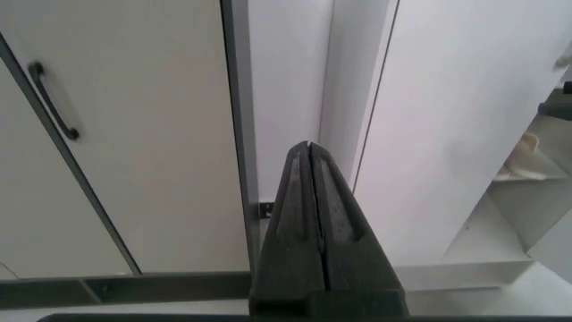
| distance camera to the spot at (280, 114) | 63.7 centimeters |
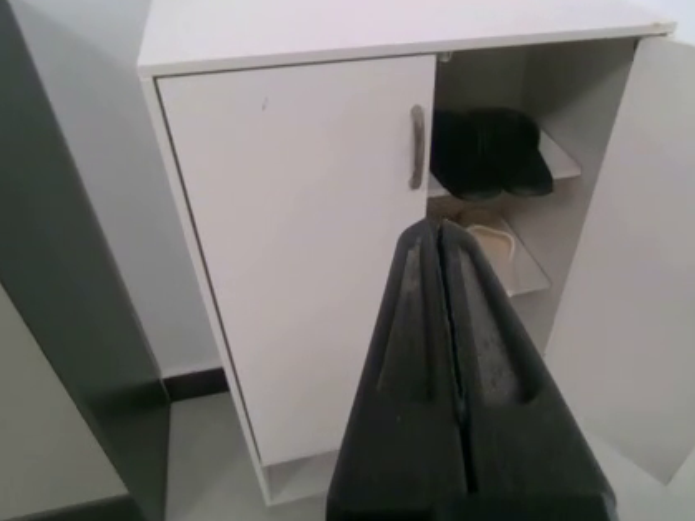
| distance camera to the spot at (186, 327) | 89.5 centimeters |
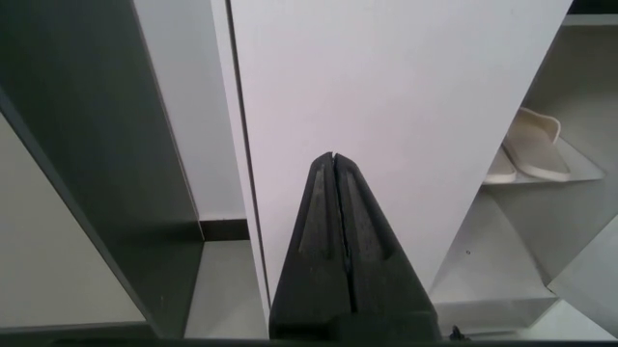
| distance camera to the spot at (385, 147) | 26.6 centimeters |
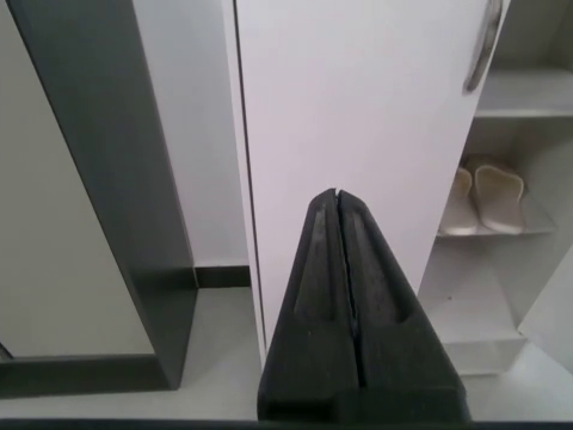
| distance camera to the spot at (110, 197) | 45.4 centimeters |
